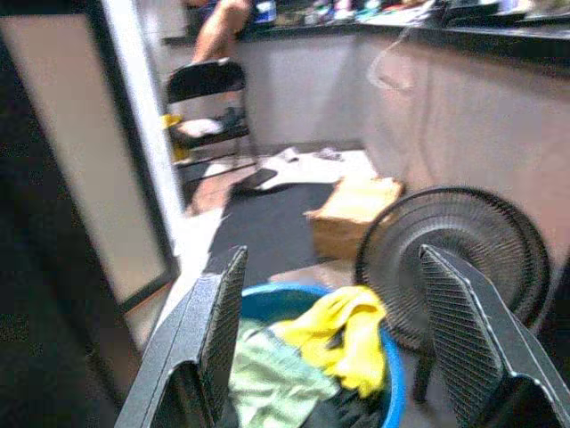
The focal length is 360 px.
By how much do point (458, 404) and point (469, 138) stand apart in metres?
1.016

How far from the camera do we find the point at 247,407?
1.553 ft

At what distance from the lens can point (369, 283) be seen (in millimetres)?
704

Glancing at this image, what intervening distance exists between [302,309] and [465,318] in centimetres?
55.7

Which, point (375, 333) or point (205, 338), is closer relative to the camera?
point (205, 338)

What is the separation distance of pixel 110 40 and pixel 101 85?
0.129 meters

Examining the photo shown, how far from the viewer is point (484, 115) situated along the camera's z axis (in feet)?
2.910

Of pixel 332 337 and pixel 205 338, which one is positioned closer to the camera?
pixel 205 338

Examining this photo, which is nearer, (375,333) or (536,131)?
(375,333)

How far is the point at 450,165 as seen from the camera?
1.103 m

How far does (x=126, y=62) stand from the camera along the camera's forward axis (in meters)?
1.131

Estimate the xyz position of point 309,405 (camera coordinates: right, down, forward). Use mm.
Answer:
(28, 255, 490)

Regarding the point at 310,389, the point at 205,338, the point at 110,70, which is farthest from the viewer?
the point at 110,70

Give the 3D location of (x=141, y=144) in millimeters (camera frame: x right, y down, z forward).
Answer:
(-486, -232, 1206)

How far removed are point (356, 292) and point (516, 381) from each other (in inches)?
19.43

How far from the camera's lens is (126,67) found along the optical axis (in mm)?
1137

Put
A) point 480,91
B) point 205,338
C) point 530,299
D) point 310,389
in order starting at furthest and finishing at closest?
1. point 480,91
2. point 530,299
3. point 310,389
4. point 205,338

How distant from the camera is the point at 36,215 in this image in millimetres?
433

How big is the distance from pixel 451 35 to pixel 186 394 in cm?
118.1

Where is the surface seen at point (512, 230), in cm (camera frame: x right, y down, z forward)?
(38.7, 2.7, 63.3)

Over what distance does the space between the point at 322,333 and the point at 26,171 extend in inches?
17.68

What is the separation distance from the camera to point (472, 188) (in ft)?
2.083

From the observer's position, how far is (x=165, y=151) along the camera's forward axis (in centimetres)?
140.3
